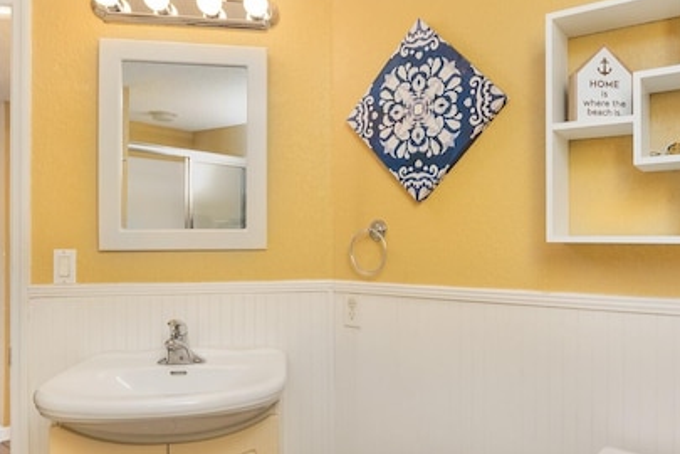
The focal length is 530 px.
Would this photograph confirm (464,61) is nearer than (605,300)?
No

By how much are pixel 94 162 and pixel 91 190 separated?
97mm

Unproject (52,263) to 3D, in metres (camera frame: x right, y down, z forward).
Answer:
(-0.95, 0.12, 1.86)

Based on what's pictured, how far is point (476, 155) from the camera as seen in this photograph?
161cm

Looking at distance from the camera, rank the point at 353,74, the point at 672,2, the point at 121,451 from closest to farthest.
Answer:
the point at 672,2
the point at 121,451
the point at 353,74

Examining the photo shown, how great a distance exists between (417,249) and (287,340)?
57 centimetres

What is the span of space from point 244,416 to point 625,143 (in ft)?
4.30

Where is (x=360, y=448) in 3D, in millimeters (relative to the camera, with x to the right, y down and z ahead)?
(75, 774, 1836)

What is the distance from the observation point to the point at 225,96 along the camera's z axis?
190 centimetres

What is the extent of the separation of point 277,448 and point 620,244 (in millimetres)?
1207

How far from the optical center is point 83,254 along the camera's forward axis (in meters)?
1.86

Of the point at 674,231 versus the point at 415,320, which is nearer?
the point at 674,231

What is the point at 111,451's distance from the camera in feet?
5.19

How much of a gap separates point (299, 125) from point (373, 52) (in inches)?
14.3

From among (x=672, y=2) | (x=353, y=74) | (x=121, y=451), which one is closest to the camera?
(x=672, y=2)

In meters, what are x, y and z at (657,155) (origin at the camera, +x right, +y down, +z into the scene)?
(0.76, -0.17, 1.20)

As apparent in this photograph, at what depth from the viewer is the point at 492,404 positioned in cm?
154

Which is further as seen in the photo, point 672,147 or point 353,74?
point 353,74

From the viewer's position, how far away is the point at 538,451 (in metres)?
1.45

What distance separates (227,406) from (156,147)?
0.94 m

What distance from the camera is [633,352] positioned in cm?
130

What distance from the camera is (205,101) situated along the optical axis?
1899mm

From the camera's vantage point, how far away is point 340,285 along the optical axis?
191 centimetres
